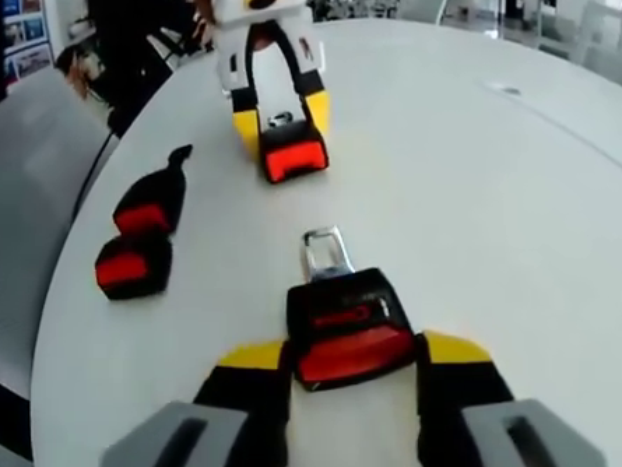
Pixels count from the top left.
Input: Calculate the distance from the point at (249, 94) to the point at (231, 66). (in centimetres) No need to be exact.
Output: ~3 cm
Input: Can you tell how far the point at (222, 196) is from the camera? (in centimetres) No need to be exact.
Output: Close to 23 cm.
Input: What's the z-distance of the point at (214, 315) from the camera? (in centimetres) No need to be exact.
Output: The camera is 15 cm from the point at (214, 315).
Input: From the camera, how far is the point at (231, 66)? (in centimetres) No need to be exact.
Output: Somewhere near 22 cm.
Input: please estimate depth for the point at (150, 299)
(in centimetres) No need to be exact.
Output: Approximately 16 cm.
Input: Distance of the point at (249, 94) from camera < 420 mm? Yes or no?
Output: yes
